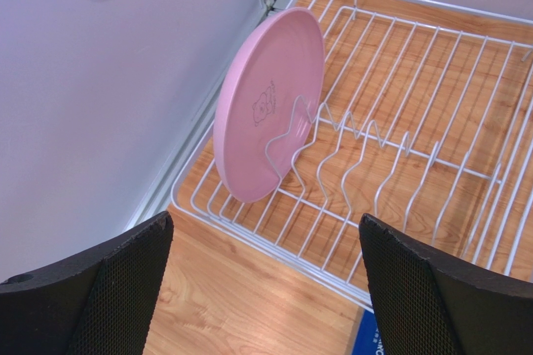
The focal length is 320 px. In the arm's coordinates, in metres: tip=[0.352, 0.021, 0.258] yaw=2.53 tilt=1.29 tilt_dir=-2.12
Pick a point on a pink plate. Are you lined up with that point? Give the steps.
Pink plate: at (276, 68)
Going straight down, the gripper lands at: (307, 280)
Error right in the image ≈ -0.013 m
Error up in the image ≈ 0.185 m
Image right, in the arm's axes = (cos(yaw), sin(yaw)) = (cos(2.53), sin(2.53)) = (-0.819, 0.574)
Image up, in the arm's axes = (-sin(yaw), cos(yaw)) = (-0.574, -0.819)
Move = error right × image right + error up × image up = -0.013 × (-0.819, 0.574) + 0.185 × (-0.574, -0.819) = (-0.096, -0.159) m
Target = tip + move = (0.352, 0.021) + (-0.096, -0.159) = (0.256, -0.138) m
Distance to move = √((-0.096)² + (-0.159)²) = 0.186 m
Lined up (within 0.02 m)? 0.186 ≥ 0.02, so no
